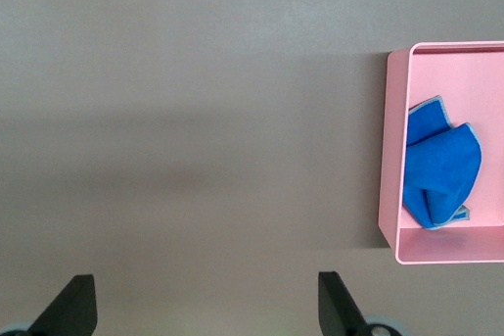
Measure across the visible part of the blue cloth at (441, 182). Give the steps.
Real span ≈ 18.5 cm
Opposite edges: (439, 227), (446, 115)
Span in pixels = √((446 - 439)² + (227 - 115)²) = 112 px
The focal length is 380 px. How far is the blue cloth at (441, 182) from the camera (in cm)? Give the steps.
Distance = focal length × real span / span in pixels = 380 × 18.5 / 112 = 62.8 cm
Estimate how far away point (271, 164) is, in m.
0.639
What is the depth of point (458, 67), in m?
0.598
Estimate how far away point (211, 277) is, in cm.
68.6
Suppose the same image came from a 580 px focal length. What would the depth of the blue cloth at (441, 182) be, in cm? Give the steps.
Distance = focal length × real span / span in pixels = 580 × 18.5 / 112 = 95.8 cm
